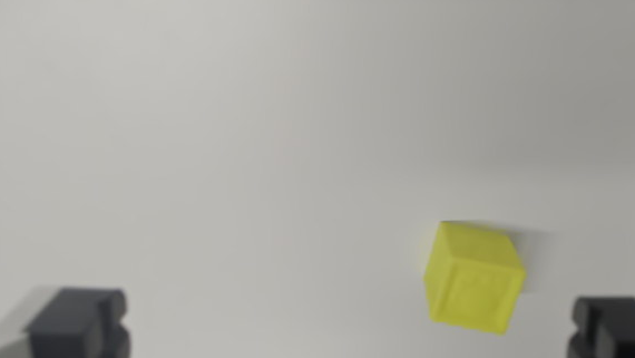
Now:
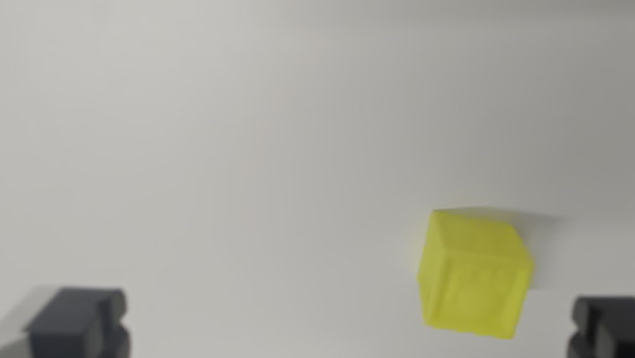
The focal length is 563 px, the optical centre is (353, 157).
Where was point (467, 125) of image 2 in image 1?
[473, 150]
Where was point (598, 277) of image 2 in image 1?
[581, 283]
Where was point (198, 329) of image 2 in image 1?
[230, 318]
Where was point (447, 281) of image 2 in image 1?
[451, 284]
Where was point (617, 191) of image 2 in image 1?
[600, 210]
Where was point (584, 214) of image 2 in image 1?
[570, 229]
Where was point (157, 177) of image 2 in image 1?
[202, 185]
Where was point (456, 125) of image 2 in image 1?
[463, 149]
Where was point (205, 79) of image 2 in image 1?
[249, 103]
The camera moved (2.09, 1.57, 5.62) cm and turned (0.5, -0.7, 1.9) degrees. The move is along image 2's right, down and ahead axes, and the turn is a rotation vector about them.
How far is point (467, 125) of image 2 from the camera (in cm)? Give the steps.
In image 1: (473, 150)
Lens distortion: small
With the camera's turn undone = (473, 150) rotated by (-0.5, 0.7, -1.9) degrees = (480, 151)
Disparity in y = 151 - 125 = 26 px
Pixels from centre = 151 - 157 = -6 px
Depth = (focal length * move down - pixels from centre * move ahead) / disparity = (563 * 1.57 - (-6) * 5.62) / 26 = (883.91 - (-33.72)) / 26 = 917.63 / 26 = 35.3 cm
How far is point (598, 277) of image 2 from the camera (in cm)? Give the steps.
In image 1: (581, 283)
Lens distortion: small
With the camera's turn undone = (581, 283) rotated by (-0.5, 0.7, -1.9) degrees = (594, 281)
Disparity in x = 594 - 598 = -4 px, too small to triangulate
Estimated depth ~ 39.1 cm
